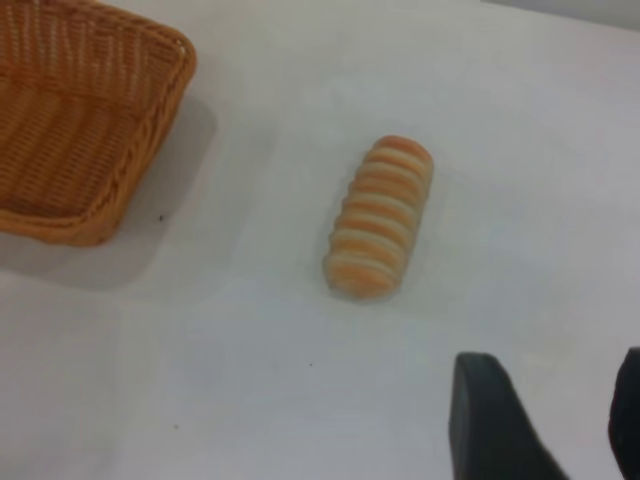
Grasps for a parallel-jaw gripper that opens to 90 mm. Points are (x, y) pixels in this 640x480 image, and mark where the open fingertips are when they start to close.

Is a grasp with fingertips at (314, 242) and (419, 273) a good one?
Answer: Yes

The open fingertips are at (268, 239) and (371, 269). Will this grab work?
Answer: No

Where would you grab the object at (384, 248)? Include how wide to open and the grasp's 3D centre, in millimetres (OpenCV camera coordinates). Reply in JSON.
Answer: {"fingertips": [[330, 206], [429, 236]], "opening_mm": 85, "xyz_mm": [53, -20, 500]}

